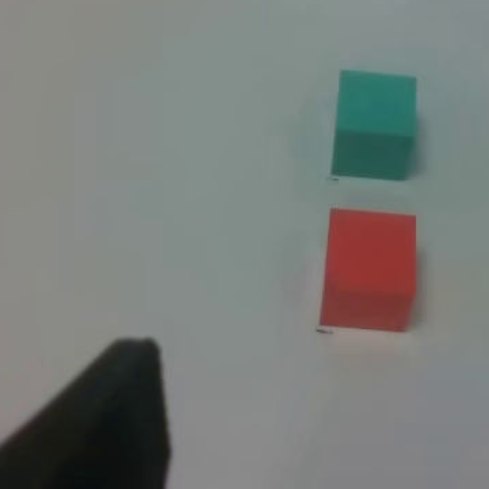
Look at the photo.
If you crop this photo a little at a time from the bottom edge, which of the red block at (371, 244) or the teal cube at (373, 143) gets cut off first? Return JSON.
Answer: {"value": "the red block"}
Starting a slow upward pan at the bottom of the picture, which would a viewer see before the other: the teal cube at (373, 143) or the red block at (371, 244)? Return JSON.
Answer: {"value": "the red block"}
